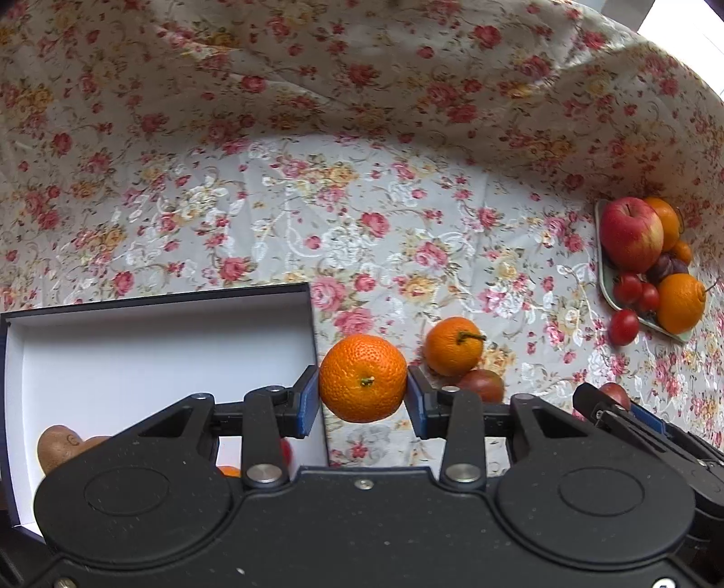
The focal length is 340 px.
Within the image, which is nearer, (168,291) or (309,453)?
(309,453)

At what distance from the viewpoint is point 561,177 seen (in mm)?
310

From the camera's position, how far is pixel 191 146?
297 mm

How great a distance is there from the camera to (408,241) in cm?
27.9

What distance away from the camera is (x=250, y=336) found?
0.771 feet

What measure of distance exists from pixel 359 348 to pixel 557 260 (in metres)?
0.248

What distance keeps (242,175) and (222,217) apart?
48 mm

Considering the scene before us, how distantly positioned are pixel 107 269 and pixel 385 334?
26.0 cm

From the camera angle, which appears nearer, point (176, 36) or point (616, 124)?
point (176, 36)

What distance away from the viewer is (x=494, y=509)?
0.161ft

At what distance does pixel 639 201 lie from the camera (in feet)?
0.819

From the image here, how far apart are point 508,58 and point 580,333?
0.847ft

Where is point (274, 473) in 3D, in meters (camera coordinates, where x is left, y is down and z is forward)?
(0.018, 0.036, 0.060)

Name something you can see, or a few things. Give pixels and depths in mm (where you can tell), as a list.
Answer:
- pitted mandarin (363, 370): 129 mm
- dark-rimmed white box (135, 352): 220 mm
- brown fruit (58, 445)
- stemmed mandarin (453, 346): 220 mm

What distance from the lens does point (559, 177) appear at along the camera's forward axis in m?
0.311

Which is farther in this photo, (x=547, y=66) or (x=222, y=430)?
(x=547, y=66)

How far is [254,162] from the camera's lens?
297 millimetres

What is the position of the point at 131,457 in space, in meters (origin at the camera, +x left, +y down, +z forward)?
(0.052, 0.036, 0.055)
